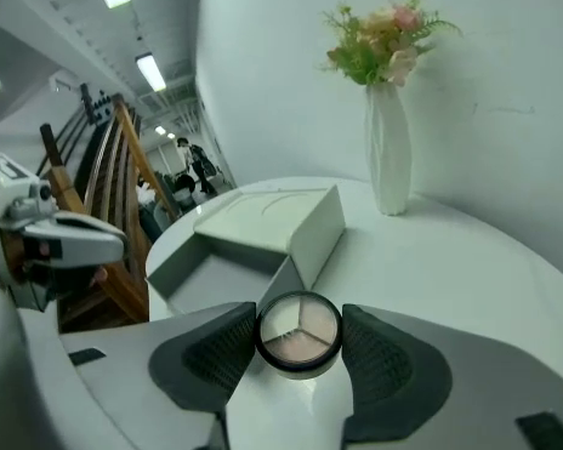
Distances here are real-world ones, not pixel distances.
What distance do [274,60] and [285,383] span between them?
2.610 feet

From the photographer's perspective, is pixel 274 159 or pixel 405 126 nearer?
pixel 405 126

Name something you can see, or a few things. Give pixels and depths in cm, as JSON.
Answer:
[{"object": "round compact", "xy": [299, 329], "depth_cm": 9.2}]

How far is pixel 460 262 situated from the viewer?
0.17 metres

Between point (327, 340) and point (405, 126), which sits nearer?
point (327, 340)

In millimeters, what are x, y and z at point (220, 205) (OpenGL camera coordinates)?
(-131, 41, -387)

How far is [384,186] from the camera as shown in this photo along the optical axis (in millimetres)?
264

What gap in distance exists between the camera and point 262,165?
1178 mm

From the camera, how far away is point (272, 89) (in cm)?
61.5

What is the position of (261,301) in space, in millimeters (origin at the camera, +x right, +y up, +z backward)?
(-19, -70, -164)

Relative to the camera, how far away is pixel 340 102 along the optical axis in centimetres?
37.6

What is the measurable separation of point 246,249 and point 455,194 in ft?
1.17

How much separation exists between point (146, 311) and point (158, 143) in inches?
150.73

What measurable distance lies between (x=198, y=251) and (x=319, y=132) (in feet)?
1.50

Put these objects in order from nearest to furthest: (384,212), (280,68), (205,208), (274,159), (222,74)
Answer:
(384,212)
(280,68)
(205,208)
(274,159)
(222,74)

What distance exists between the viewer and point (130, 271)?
1290mm

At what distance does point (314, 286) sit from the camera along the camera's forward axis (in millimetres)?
233

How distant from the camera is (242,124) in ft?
3.86
